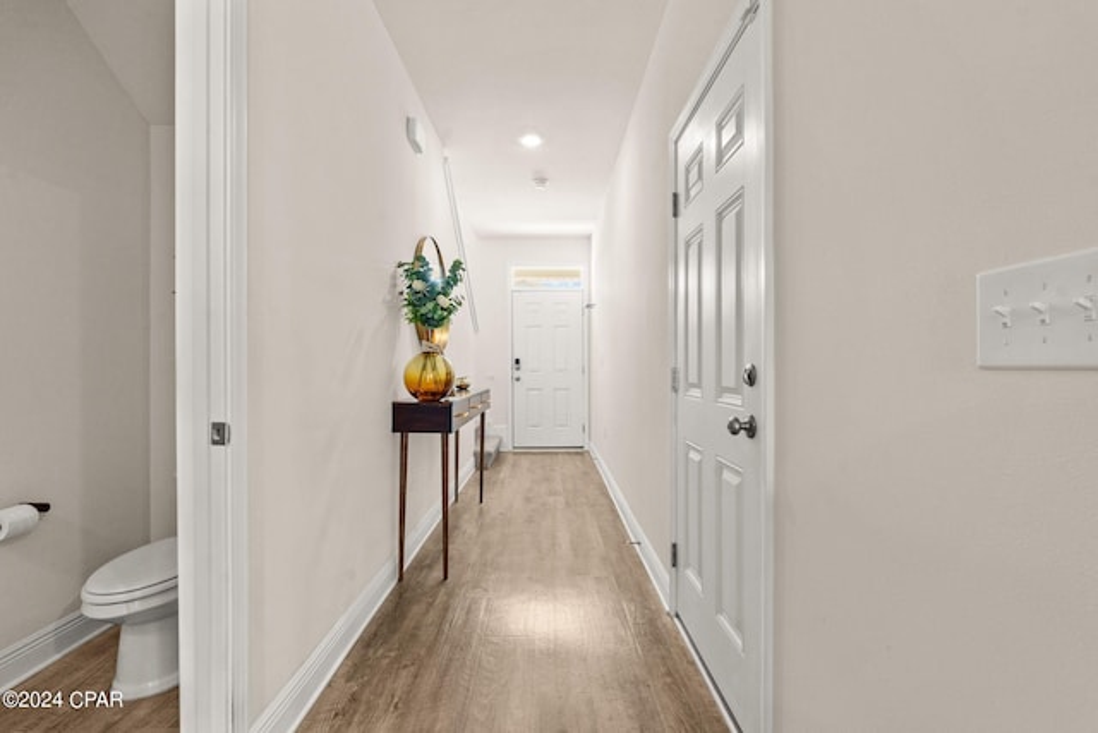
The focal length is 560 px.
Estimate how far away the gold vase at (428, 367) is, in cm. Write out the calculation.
Opposite edges: (427, 327), (427, 402)
Actual span ≈ 36.5 cm
Span in the image = 402 - 327 = 75 px
Depth = focal length × actual span / span in the image = 560 × 36.5 / 75 = 272.5 cm
